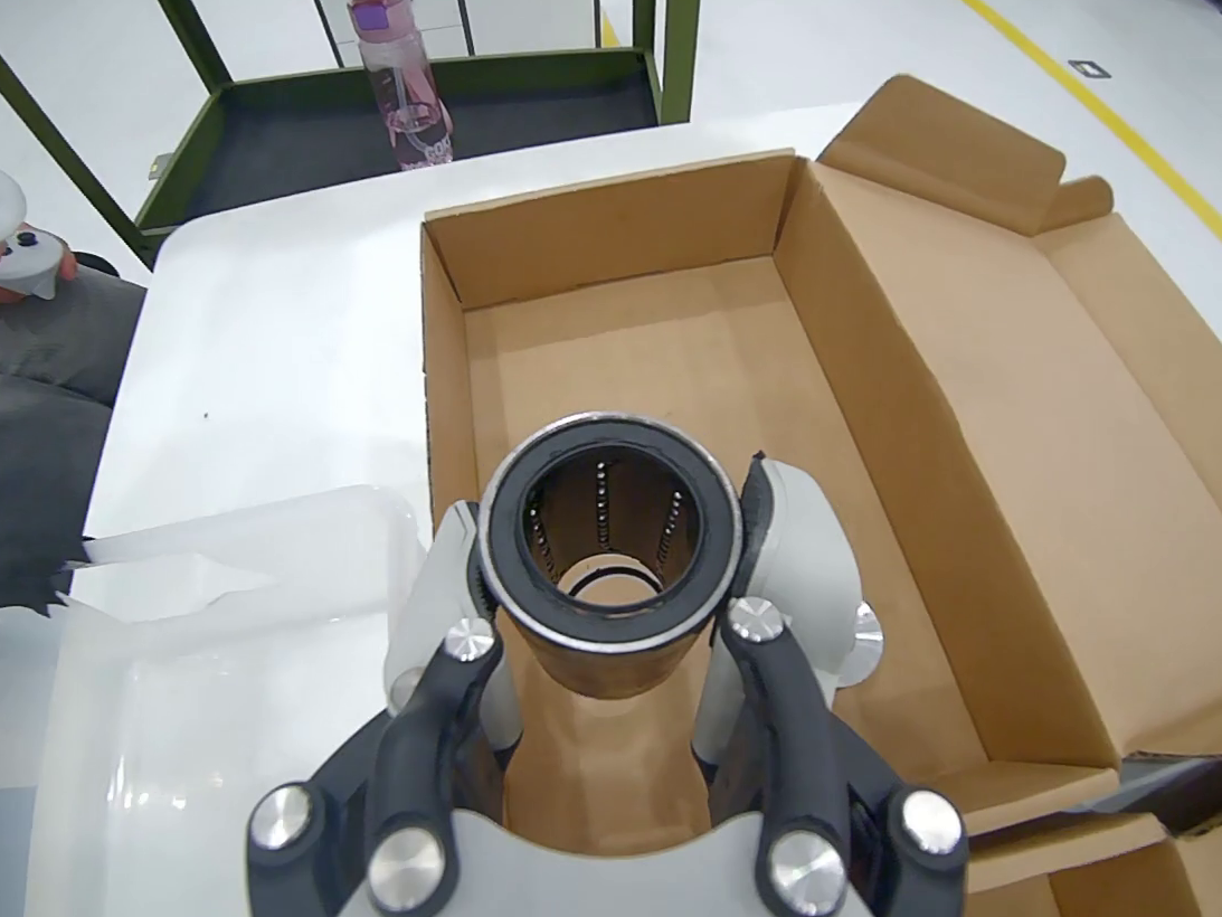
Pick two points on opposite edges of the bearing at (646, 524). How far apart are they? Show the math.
True size ≈ 5.2 cm
Edges: (511, 618), (723, 471)
Apparent size = √((723 - 511)² + (618 - 471)²) = 258 px
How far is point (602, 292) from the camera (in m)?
0.339
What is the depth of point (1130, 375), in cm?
31.1
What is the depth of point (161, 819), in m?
0.229
